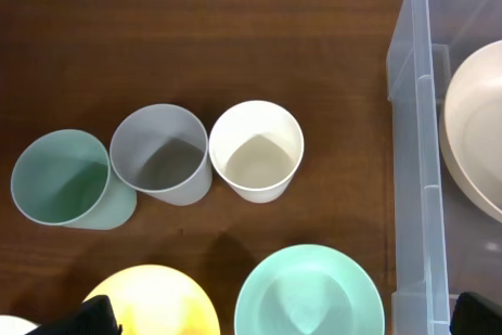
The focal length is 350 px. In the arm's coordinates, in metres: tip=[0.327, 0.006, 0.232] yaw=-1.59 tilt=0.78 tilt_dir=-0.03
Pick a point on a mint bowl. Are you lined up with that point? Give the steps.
Mint bowl: at (309, 311)
Spot straight below the gripper: (283, 308)
Error right in the picture ~ 0.024 m
Error up in the picture ~ -0.004 m
Picture right, in the arm's axes = (cos(yaw), sin(yaw)) = (cos(-1.59), sin(-1.59)) = (-0.019, -1.000)
Picture up, in the arm's axes = (-sin(yaw), cos(yaw)) = (1.000, -0.019)
Move = error right * picture right + error up * picture up = 0.024 * (-0.019, -1.000) + (-0.004) * (1.000, -0.019) = (-0.004, -0.024) m
Goal = tip + move = (0.327, 0.006) + (-0.004, -0.024) = (0.323, -0.018) m
Length of the move = sqrt((-0.004)**2 + (-0.024)**2) = 0.024 m
Lined up (within 0.02 m)? 0.024 >= 0.02, so no
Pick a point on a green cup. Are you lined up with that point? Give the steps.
Green cup: at (64, 178)
Spot straight below the gripper: (283, 308)
Error right in the picture ~ -0.200 m
Error up in the picture ~ 0.110 m
Picture right, in the arm's axes = (cos(yaw), sin(yaw)) = (cos(-1.59), sin(-1.59)) = (-0.019, -1.000)
Picture up, in the arm's axes = (-sin(yaw), cos(yaw)) = (1.000, -0.019)
Move = error right * picture right + error up * picture up = -0.200 * (-0.019, -1.000) + 0.110 * (1.000, -0.019) = (0.114, 0.198) m
Goal = tip + move = (0.327, 0.006) + (0.114, 0.198) = (0.441, 0.204) m
Length of the move = sqrt(0.114**2 + 0.198**2) = 0.228 m
Lined up (within 0.02 m)? 0.228 >= 0.02, so no
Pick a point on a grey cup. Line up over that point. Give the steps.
Grey cup: at (163, 153)
Spot straight below the gripper: (283, 308)
Error right in the picture ~ -0.120 m
Error up in the picture ~ 0.144 m
Picture right, in the arm's axes = (cos(yaw), sin(yaw)) = (cos(-1.59), sin(-1.59)) = (-0.019, -1.000)
Picture up, in the arm's axes = (-sin(yaw), cos(yaw)) = (1.000, -0.019)
Move = error right * picture right + error up * picture up = -0.120 * (-0.019, -1.000) + 0.144 * (1.000, -0.019) = (0.146, 0.117) m
Goal = tip + move = (0.327, 0.006) + (0.146, 0.117) = (0.473, 0.123) m
Length of the move = sqrt(0.146**2 + 0.117**2) = 0.187 m
Lined up before moving (within 0.02 m)? 0.187 >= 0.02, so no
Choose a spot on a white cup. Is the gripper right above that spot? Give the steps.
White cup: at (255, 150)
Spot straight below the gripper: (283, 308)
Error right in the picture ~ -0.030 m
Error up in the picture ~ 0.151 m
Picture right, in the arm's axes = (cos(yaw), sin(yaw)) = (cos(-1.59), sin(-1.59)) = (-0.019, -1.000)
Picture up, in the arm's axes = (-sin(yaw), cos(yaw)) = (1.000, -0.019)
Move = error right * picture right + error up * picture up = -0.030 * (-0.019, -1.000) + 0.151 * (1.000, -0.019) = (0.152, 0.027) m
Goal = tip + move = (0.327, 0.006) + (0.152, 0.027) = (0.479, 0.033) m
Length of the move = sqrt(0.152**2 + 0.027**2) = 0.154 m
Lined up (within 0.02 m)? 0.154 >= 0.02, so no
